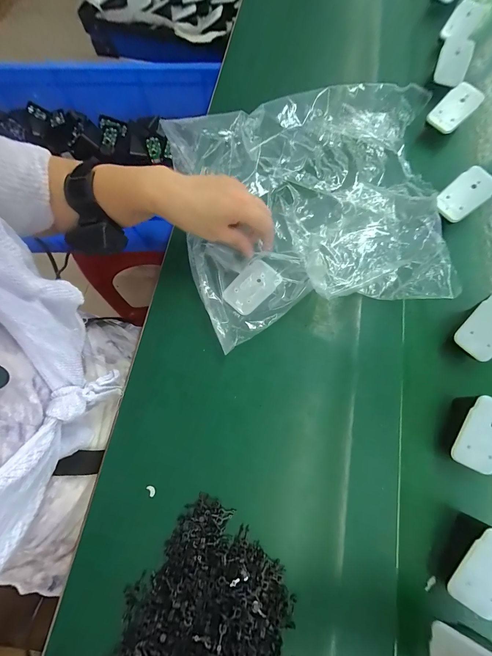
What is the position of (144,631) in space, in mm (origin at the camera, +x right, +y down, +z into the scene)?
(-88, 264, 234)

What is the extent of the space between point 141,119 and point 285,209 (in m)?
0.523

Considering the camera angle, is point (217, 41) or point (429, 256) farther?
point (217, 41)

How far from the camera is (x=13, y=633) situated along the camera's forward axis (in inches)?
17.32

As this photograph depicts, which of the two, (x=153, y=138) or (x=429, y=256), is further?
(x=153, y=138)

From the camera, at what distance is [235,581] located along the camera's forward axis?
0.789 ft

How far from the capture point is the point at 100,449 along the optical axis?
288 millimetres

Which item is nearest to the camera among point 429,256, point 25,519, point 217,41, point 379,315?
point 25,519

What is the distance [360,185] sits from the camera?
35.0 cm

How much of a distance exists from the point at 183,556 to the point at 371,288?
335 mm

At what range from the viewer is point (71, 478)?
0.270 meters

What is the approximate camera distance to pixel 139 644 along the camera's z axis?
0.229 meters

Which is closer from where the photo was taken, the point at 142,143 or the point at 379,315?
the point at 379,315

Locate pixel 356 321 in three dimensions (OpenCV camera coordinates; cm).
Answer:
(12.6, -0.7, 30.7)

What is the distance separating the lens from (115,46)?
26.92 inches

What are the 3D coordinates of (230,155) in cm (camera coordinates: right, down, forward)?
(-1.9, -20.2, 31.4)

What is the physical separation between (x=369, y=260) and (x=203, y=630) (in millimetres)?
401

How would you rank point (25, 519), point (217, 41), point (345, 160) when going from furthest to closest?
point (217, 41) > point (345, 160) > point (25, 519)

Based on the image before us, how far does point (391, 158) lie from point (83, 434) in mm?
475

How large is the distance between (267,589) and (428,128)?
58.3 centimetres

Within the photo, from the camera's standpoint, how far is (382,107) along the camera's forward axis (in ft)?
1.088

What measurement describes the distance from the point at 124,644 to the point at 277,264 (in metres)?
0.392

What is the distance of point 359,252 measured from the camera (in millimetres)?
330
